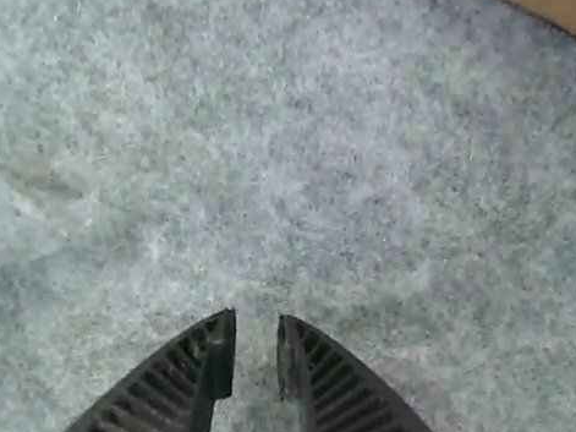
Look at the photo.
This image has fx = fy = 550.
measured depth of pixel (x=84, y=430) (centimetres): 9.1
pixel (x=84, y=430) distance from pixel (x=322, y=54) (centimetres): 11.0
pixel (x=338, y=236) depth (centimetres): 14.6
